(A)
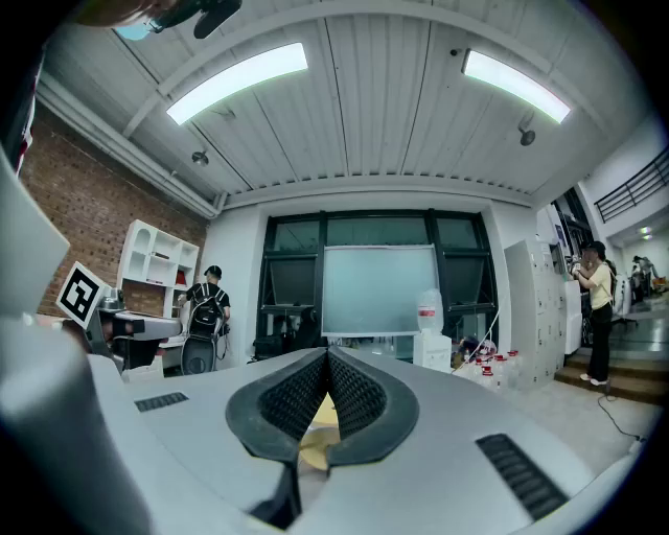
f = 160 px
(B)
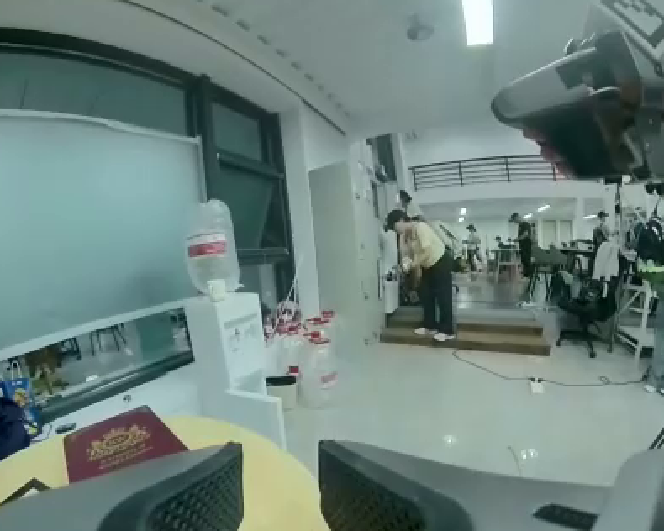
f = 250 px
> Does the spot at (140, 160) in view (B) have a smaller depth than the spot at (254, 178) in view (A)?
Yep.
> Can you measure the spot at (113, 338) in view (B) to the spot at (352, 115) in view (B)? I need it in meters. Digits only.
3.57
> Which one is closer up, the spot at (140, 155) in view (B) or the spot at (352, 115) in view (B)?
spot at (140, 155) in view (B)
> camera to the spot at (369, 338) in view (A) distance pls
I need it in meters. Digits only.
2.05
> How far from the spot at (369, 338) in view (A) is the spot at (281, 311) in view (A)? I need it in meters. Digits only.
1.26
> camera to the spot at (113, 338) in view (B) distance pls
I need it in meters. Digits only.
1.16
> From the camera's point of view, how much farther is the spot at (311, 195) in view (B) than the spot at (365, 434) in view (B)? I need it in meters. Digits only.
1.15
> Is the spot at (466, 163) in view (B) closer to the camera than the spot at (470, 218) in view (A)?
Nope.
